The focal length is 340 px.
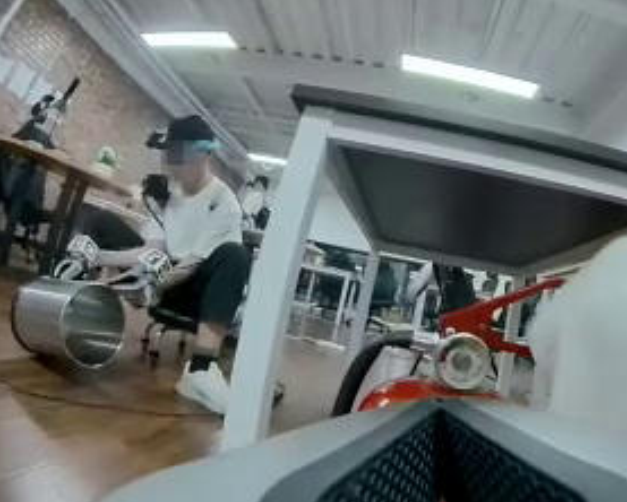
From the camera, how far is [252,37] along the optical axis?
377.6 centimetres

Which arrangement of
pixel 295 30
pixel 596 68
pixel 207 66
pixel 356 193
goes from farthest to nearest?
pixel 207 66
pixel 295 30
pixel 596 68
pixel 356 193

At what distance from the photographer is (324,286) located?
610.0 centimetres

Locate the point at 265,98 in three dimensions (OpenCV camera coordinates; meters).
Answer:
(-0.798, -2.240, 5.026)

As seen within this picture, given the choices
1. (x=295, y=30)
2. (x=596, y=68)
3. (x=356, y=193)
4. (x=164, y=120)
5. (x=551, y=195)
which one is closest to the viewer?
(x=551, y=195)

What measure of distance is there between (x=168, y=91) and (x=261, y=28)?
1900 mm

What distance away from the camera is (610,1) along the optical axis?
1393 mm

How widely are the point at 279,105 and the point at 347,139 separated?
5051mm

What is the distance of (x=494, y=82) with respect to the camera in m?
2.41

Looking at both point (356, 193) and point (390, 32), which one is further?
point (390, 32)

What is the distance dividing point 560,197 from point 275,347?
585 millimetres

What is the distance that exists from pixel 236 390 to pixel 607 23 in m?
3.53

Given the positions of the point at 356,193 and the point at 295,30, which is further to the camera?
the point at 295,30

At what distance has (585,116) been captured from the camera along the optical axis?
2.77 m

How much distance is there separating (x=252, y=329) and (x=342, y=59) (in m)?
4.00

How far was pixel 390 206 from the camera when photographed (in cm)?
99.1

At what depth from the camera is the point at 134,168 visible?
4.76 m

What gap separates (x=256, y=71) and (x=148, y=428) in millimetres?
4061

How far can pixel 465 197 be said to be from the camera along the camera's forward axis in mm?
726

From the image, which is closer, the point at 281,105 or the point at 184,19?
the point at 184,19

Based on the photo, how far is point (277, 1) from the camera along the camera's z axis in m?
3.09

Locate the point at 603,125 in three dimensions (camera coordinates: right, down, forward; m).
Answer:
(2.882, -1.316, 2.496)

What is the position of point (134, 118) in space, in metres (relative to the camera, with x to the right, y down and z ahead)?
(-2.499, -1.693, 4.552)
